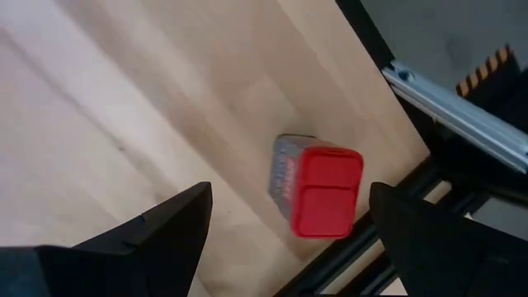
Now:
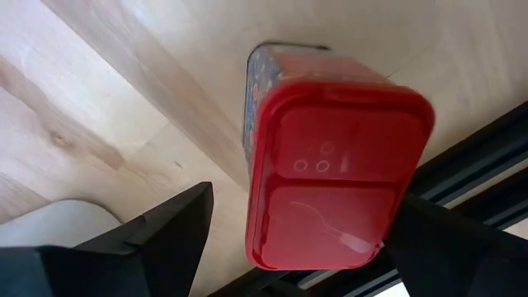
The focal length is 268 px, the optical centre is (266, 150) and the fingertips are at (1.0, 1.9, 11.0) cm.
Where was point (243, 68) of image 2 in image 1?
[269, 150]
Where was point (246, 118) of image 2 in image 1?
[271, 176]
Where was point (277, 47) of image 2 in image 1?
[289, 138]
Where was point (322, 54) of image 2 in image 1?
[314, 139]
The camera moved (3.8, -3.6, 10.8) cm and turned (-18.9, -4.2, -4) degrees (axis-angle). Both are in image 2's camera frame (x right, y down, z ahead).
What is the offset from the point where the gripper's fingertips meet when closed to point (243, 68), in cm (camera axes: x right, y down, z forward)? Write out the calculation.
In image 1: (269, 150)
Lens distortion: small
Without the rotation = (269, 150) rotated by (18.9, 4.2, 4) degrees = (293, 59)
Parallax in x = 293 − 243 = 50 px
Pixels from centre = 293 − 266 = 27 px
Depth = (focal length × move right − pixels from centre × move ahead) / parallax = (268 × 3.8 − 27 × 10.8) / 50 = (1018.4 − 291.6) / 50 = 726.8 / 50 = 14.5 cm
Right of the camera = (x − centre x) × depth / focal length = (243 − 266) × 14.5 / 268 = -1.2 cm
Down from the camera = (y − centre y) × depth / focal length = (68 − 150) × 14.5 / 268 = -4.4 cm
Offset = (right, down, depth) − fingertips = (-1.2, -4.4, 14.5) − (1.0, 1.9, 11.0) = (-2.2, -6.3, 3.5) cm
Would the fingertips close on that exact spot? no
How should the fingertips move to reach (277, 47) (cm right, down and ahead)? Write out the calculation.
In image 1: (289, 138)
Lens distortion: small
Without the rotation = (289, 138) rotated by (18.9, 4.2, 4) degrees = (316, 47)
Parallax in x = 316 − 277 = 39 px
Pixels from centre = 316 − 266 = 50 px
Depth = (focal length × move right − pixels from centre × move ahead) / parallax = (268 × 3.8 − 50 × 10.8) / 39 = (1018.4 − 540) / 39 = 478.4 / 39 = 12.3 cm
Right of the camera = (x − centre x) × depth / focal length = (277 − 266) × 12.3 / 268 = 0.5 cm
Down from the camera = (y − centre y) × depth / focal length = (47 − 150) × 12.3 / 268 = -4.7 cm
Offset = (right, down, depth) − fingertips = (0.5, -4.7, 12.3) − (1.0, 1.9, 11.0) = (-0.5, -6.6, 1.3) cm
Would the fingertips close on that exact spot? no
